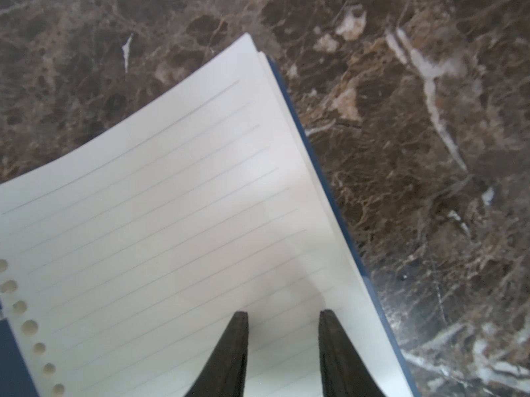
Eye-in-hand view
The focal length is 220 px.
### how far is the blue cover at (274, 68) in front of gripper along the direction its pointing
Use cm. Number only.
5.9

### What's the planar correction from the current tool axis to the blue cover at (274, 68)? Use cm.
left by 0.4 and up by 9.2

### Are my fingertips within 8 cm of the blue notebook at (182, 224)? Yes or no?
Yes

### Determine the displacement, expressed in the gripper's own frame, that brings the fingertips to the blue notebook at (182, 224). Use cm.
left by 4.6, up by 3.2 and forward by 2.3

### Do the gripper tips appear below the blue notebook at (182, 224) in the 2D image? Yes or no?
Yes

